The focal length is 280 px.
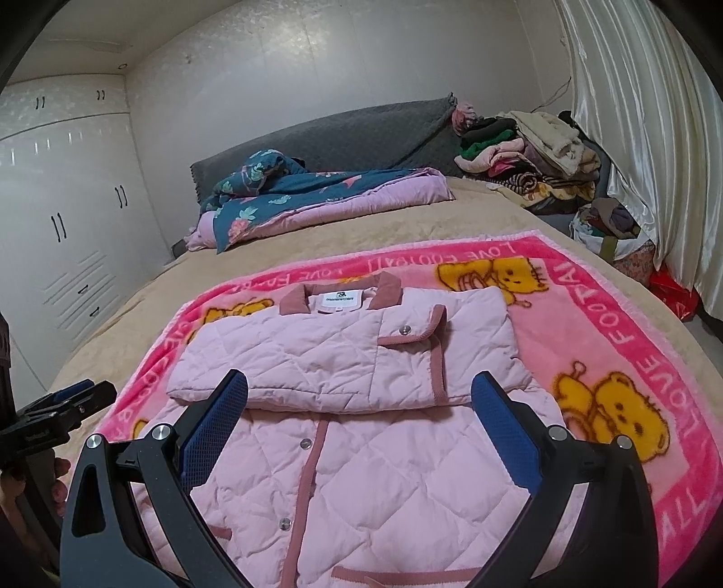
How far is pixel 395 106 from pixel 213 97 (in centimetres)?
157.2

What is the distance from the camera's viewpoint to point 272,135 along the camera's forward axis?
6.046 feet

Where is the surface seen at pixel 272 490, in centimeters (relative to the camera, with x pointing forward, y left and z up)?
(21.7, 8.8, -19.3)

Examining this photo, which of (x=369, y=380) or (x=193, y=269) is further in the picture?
(x=193, y=269)

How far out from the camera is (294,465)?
24.3 centimetres

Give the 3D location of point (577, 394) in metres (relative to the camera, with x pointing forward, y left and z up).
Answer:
(0.241, -0.260, -0.117)

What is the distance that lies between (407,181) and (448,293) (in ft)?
3.077

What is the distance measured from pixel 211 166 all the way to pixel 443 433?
95.26 inches

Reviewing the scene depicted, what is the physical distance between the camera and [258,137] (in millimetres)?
1918

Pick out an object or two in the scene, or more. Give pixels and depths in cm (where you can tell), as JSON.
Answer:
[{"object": "pale pink quilted jacket", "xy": [362, 452], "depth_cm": 24.7}, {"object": "folded floral quilt", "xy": [307, 195], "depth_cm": 131.4}, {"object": "cream curtain", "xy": [642, 136]}, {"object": "grey headboard", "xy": [353, 136], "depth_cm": 176.4}, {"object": "bright pink bear-print blanket", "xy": [610, 326]}]

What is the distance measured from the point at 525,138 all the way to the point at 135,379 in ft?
6.753

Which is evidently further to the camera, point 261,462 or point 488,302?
point 488,302

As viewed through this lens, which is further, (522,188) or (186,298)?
(522,188)

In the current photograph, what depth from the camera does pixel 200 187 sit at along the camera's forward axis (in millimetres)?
1910

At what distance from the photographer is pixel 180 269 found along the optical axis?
4.155 feet

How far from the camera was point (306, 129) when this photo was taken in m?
1.787

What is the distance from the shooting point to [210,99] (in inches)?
66.99

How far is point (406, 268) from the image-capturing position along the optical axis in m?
0.611
